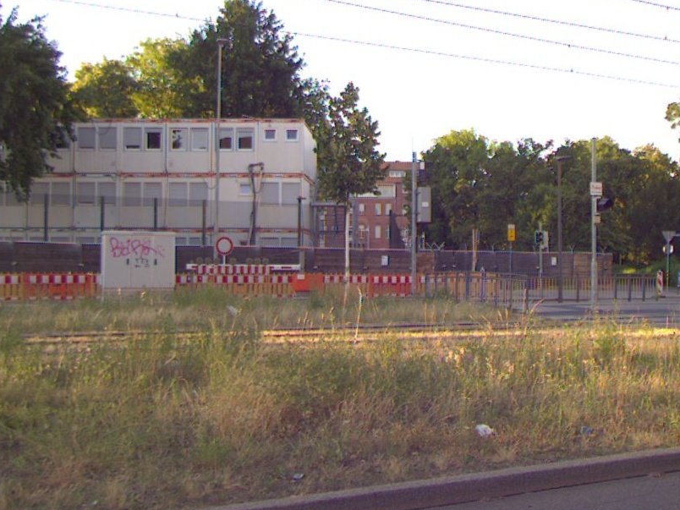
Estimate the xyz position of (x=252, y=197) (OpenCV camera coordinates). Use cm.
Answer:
(-458, -292, 4447)

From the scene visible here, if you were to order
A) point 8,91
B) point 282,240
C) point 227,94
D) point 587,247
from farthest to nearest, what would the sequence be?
1. point 227,94
2. point 587,247
3. point 8,91
4. point 282,240

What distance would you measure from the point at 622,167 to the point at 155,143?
1115 inches

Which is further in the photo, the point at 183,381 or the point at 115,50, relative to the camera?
the point at 115,50

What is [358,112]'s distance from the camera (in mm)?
21856

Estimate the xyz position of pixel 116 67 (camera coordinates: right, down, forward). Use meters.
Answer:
(-17.97, -14.65, 68.81)

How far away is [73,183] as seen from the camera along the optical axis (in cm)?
4534

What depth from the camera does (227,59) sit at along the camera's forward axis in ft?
176

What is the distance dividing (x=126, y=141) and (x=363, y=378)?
40270mm

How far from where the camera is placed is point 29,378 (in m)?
8.36

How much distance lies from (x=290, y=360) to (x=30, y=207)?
41699 mm

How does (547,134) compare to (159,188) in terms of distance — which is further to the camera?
(547,134)

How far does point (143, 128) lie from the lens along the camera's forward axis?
4519 centimetres

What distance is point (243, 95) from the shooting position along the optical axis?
5275cm

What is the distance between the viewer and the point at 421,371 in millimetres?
8495

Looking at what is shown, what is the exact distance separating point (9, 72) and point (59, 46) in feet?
8.34

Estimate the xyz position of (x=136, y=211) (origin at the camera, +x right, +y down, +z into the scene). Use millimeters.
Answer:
(-10700, -2190, 45037)

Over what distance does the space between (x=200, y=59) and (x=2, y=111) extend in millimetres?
17709

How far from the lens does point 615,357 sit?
8312 millimetres

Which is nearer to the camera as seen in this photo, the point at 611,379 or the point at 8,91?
the point at 611,379

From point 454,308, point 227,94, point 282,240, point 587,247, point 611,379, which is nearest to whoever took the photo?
point 611,379

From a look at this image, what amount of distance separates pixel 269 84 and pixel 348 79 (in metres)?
33.2

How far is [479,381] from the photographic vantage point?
7723 mm
